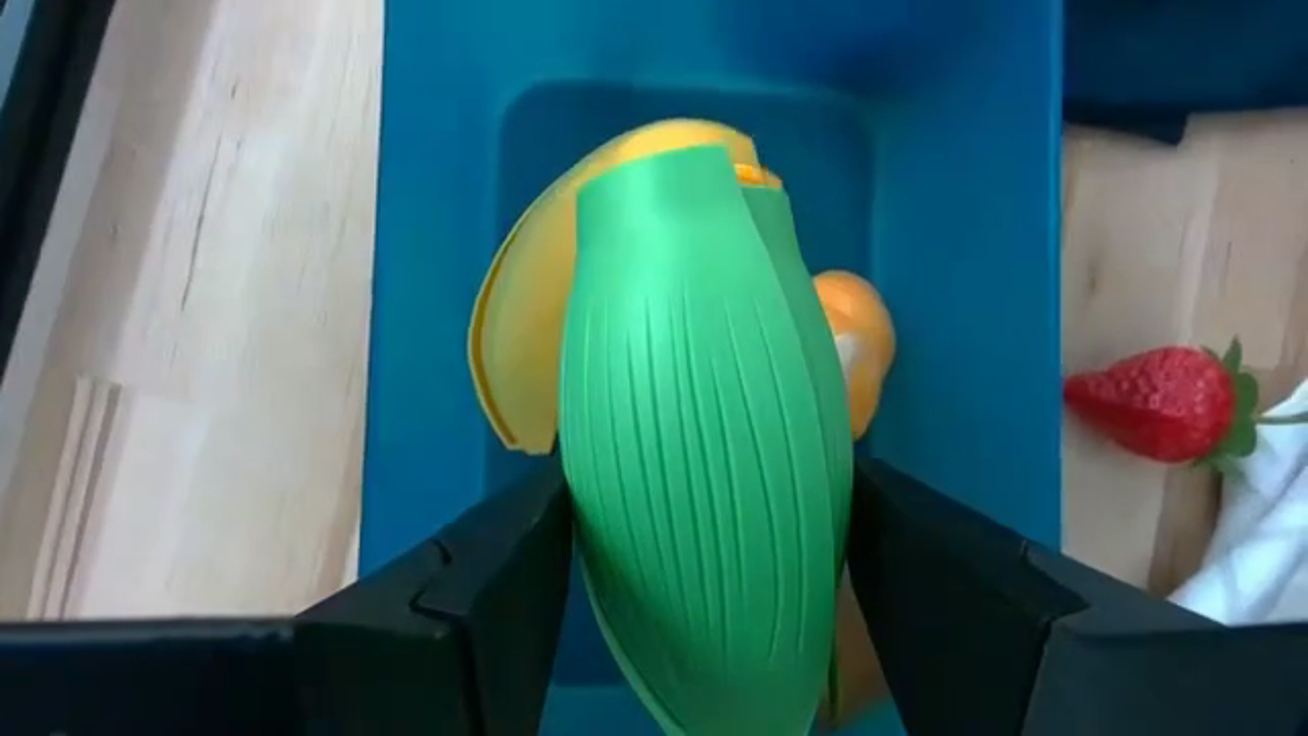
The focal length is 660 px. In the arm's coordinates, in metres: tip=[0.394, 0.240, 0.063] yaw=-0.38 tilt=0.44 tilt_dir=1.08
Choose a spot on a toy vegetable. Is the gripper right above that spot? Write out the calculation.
Toy vegetable: pixel (706, 440)
Spot straight below the gripper: (719, 489)
Gap right in the image ≈ -0.006 m
Gap up in the image ≈ 0.009 m
Image right, in the arm's axes = (cos(yaw), sin(yaw)) = (cos(-0.38), sin(-0.38)) = (0.929, -0.371)
Image up, in the arm's axes = (-sin(yaw), cos(yaw)) = (0.371, 0.929)
Move = gap right × image right + gap up × image up = -0.006 × (0.929, -0.371) + 0.009 × (0.371, 0.929) = (-0.002, 0.011) m
New position = tip + move = (0.394, 0.240) + (-0.002, 0.011) = (0.392, 0.251) m
Distance to move = √((-0.002)² + 0.011²) = 0.011 m
Lined up (within 0.02 m)? 0.011 < 0.02, so yes
